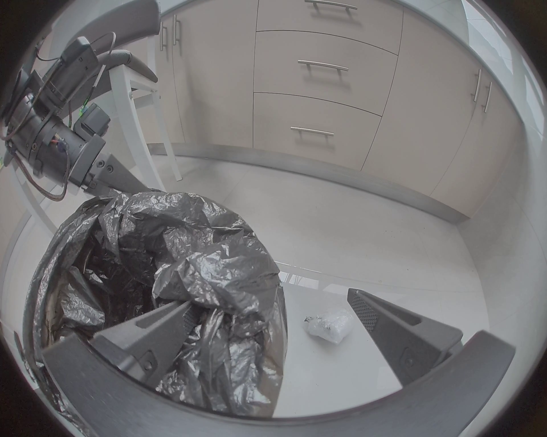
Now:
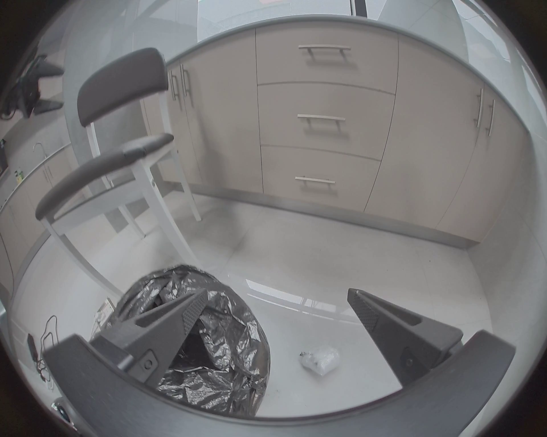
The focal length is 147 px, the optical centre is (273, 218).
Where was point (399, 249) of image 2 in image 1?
[394, 213]
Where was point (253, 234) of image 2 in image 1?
[241, 191]
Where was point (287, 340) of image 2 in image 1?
[286, 304]
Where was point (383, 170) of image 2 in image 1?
[383, 126]
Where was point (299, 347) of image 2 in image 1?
[302, 312]
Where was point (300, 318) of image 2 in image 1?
[300, 277]
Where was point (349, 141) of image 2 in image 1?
[350, 92]
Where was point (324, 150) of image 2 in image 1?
[323, 100]
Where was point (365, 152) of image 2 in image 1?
[365, 105]
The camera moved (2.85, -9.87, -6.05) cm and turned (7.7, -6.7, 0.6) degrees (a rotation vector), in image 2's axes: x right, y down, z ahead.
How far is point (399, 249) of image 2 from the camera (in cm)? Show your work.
Same point in image 1: (394, 213)
Lens distortion: too large to triangulate
Depth by eye ≈ 53.2 cm
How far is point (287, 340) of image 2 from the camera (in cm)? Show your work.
Same point in image 1: (286, 304)
Lens distortion: too large to triangulate
Depth by eye ≈ 32.6 cm
